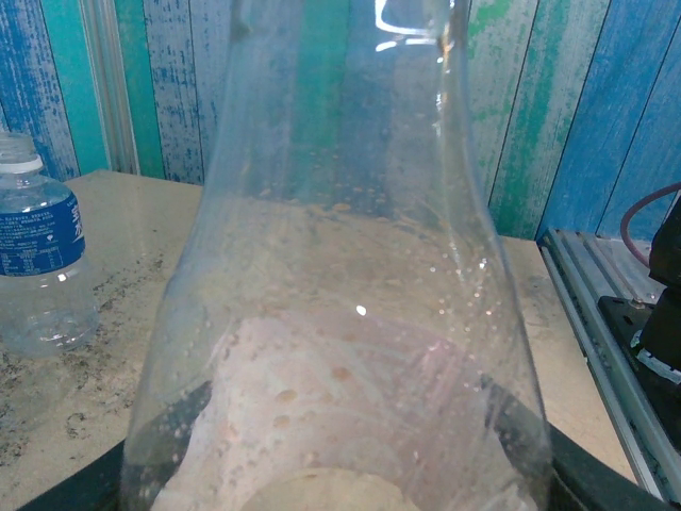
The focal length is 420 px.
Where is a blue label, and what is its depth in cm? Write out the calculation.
Pixel: (40, 240)
Opposite edges: (32, 210), (47, 271)
Size in the image = √((47 − 32)² + (271 − 210)²) = 63 px
Physical size ≈ 4.3 cm
Distance = focal length × physical size / size in the image = 420 × 4.3 / 63 = 28.7 cm
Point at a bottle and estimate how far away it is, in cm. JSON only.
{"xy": [48, 311], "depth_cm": 30.0}
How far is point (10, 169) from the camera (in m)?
0.26
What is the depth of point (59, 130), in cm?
63.0
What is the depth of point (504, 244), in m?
0.56
